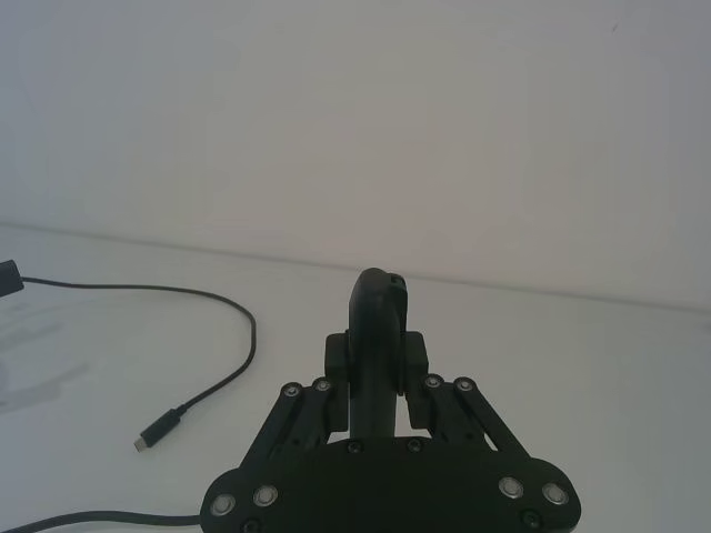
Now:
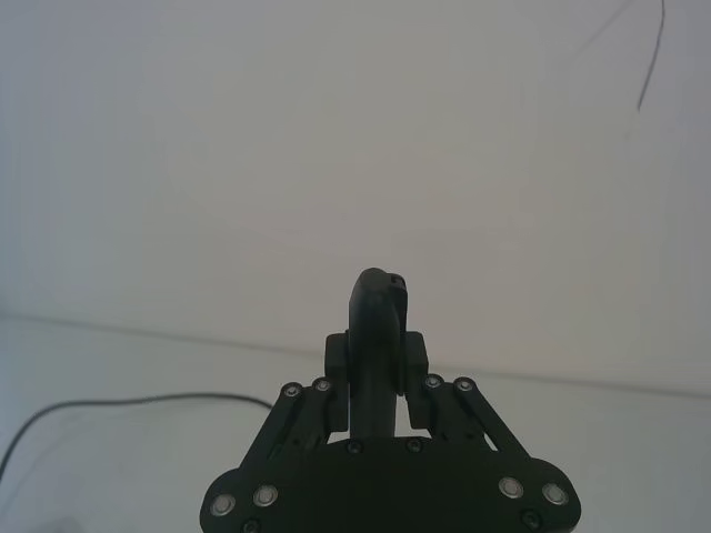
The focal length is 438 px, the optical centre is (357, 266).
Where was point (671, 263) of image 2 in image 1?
[644, 169]
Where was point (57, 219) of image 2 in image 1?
out of view
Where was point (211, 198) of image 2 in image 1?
[173, 82]
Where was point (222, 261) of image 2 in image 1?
[185, 156]
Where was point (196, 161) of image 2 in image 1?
[155, 38]
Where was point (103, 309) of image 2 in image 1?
[55, 208]
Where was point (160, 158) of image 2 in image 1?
[114, 32]
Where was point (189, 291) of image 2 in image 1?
[149, 189]
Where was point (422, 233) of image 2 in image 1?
[398, 129]
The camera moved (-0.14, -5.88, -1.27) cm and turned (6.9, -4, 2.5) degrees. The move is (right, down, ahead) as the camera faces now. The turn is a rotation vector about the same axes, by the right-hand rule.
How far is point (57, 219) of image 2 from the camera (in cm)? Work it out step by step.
In image 1: out of view, so can't triangulate
Estimated depth ≈ 66.1 cm
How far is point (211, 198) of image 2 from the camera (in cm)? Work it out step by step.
In image 1: (173, 82)
Lens distortion: small
With the camera's turn undone = (173, 82) rotated by (-6.9, 4, -2.5) degrees = (208, 152)
Shift in y = 152 - 198 = -46 px
Pixels from centre = 152 - 266 = -114 px
Depth = (focal length · move down - pixels from centre · move ahead) / shift = (438 · (-5.88) - (-114) · (-1.27)) / (-46) = (-2575.44 - 144.78) / (-46) = -2720.22 / (-46) = 59.1 cm
